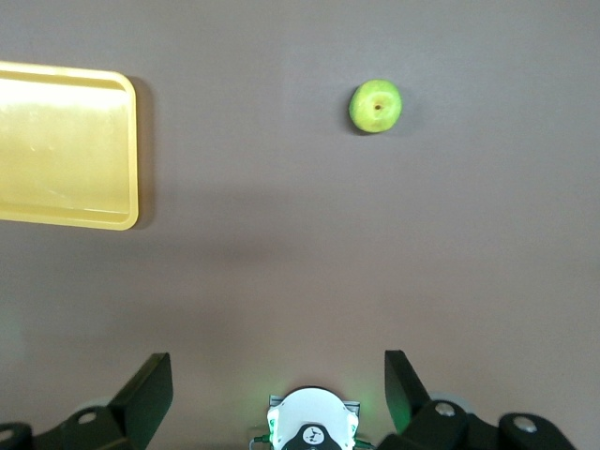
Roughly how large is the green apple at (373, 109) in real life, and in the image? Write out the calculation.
Real size ~ 8.0 cm
Edges: (364, 130), (388, 80)
Size in the image = sqrt((388 - 364)**2 + (130 - 80)**2) = 55 px
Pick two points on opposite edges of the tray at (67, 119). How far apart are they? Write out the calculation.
Real size ~ 26.6 cm
Edges: (68, 67), (68, 225)
Size in the image = 225 - 67 = 158 px
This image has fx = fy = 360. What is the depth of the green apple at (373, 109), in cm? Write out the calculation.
Depth = focal length * real size / size in the image = 360 * 8.0 / 55 = 52.4 cm
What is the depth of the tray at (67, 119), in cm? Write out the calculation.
Depth = focal length * real size / size in the image = 360 * 26.6 / 158 = 60.6 cm
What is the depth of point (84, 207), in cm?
66.1
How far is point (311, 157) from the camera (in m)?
0.625
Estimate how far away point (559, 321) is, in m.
0.684
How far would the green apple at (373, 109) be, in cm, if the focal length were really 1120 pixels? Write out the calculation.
Depth = focal length * real size / size in the image = 1120 * 8.0 / 55 = 162.9 cm
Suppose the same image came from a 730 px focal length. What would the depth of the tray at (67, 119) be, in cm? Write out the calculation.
Depth = focal length * real size / size in the image = 730 * 26.6 / 158 = 122.9 cm
